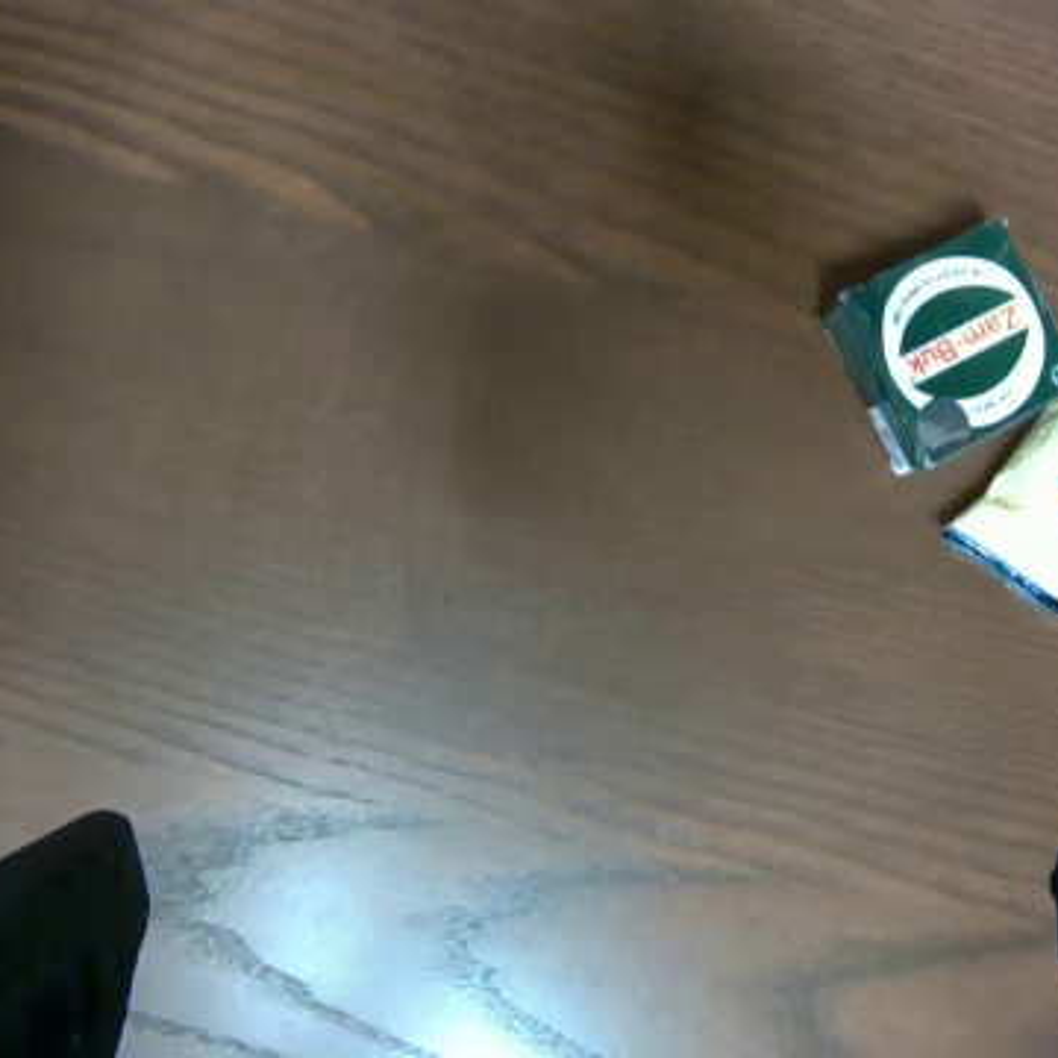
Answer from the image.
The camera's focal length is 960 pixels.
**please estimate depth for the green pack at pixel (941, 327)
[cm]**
~30.4 cm

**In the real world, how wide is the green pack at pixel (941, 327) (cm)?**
~6.5 cm

